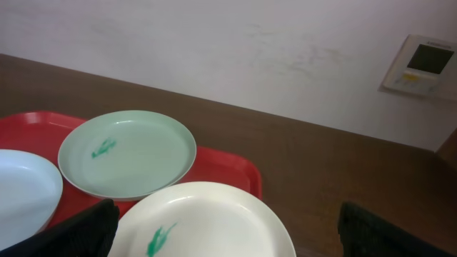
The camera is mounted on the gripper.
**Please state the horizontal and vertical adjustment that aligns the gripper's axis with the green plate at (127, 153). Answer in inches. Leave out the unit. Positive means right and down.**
[-6, 5]

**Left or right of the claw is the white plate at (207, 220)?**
left

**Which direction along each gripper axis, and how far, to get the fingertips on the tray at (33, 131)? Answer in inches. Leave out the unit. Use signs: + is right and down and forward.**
[-12, 4, 10]

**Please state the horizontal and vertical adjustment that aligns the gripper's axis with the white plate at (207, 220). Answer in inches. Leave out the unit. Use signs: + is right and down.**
[-1, 6]

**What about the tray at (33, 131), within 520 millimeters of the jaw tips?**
Yes

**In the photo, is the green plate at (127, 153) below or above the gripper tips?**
Above

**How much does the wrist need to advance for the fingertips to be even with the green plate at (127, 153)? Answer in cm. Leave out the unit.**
24

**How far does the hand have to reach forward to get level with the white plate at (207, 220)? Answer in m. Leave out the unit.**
0.14

